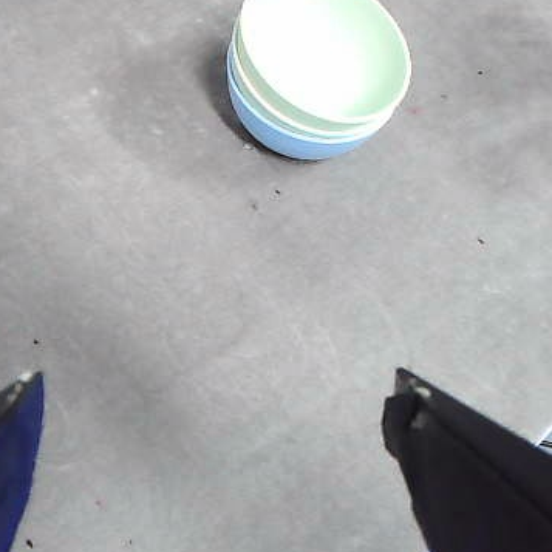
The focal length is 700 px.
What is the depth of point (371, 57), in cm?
57.3
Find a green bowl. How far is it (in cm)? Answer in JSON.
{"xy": [320, 47], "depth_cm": 58.5}
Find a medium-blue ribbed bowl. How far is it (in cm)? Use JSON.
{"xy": [258, 121], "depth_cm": 54.3}
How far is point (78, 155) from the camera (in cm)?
54.3
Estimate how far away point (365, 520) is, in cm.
44.2
